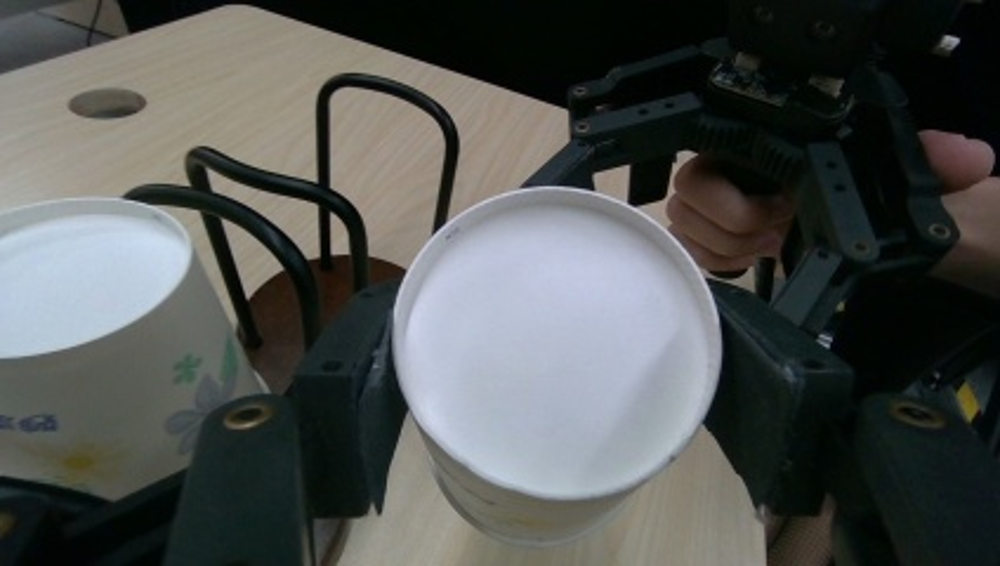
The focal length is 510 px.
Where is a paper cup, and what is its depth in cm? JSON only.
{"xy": [557, 343], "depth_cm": 8.3}
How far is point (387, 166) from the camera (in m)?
0.405
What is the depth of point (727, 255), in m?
0.231
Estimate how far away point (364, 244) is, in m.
0.178
